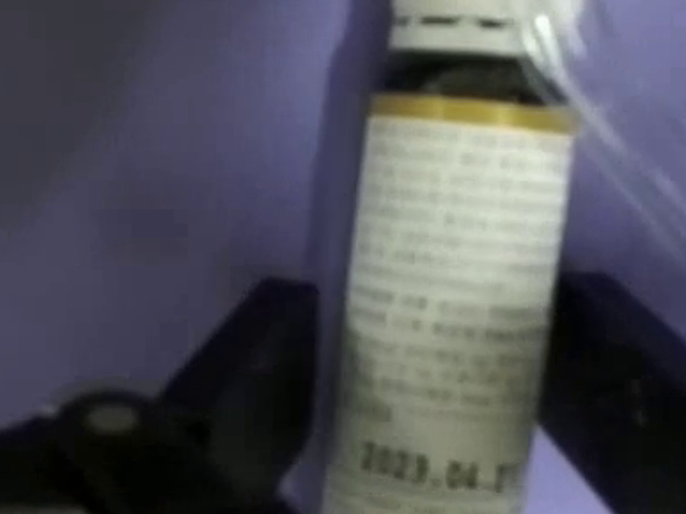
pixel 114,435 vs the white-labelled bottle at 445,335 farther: white-labelled bottle at 445,335
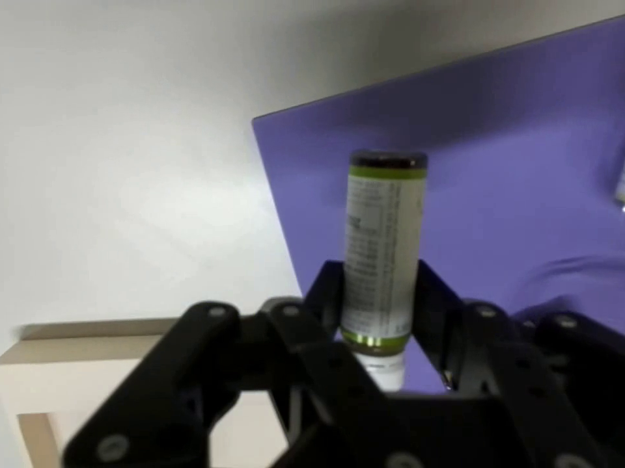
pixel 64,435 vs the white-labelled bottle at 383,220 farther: pixel 64,435
